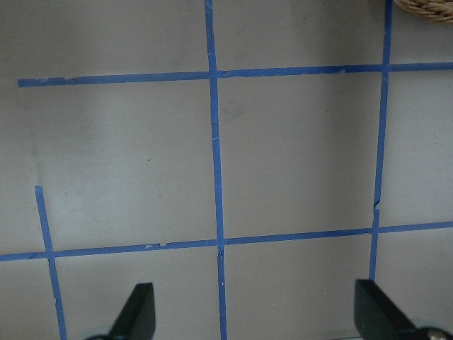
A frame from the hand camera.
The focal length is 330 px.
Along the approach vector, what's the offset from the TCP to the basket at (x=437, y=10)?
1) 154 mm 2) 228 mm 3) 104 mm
2)
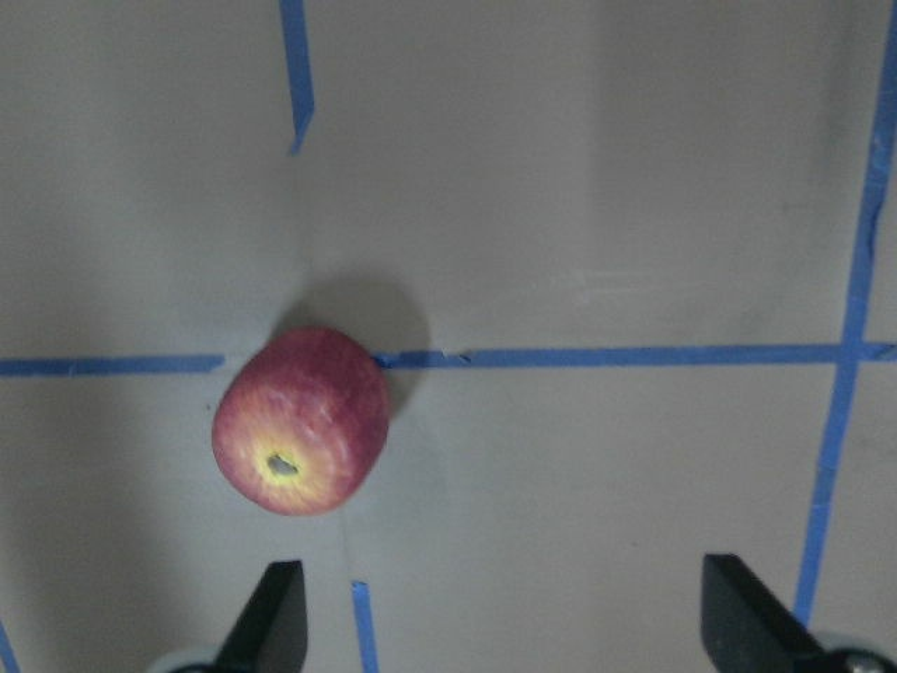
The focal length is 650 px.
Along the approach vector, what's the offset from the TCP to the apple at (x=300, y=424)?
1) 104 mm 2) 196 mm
1)
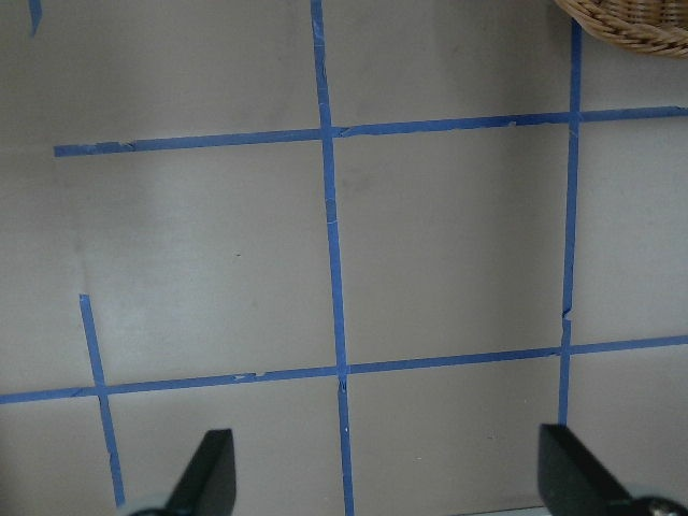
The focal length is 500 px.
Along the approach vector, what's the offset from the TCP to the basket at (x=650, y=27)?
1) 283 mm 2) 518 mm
1)
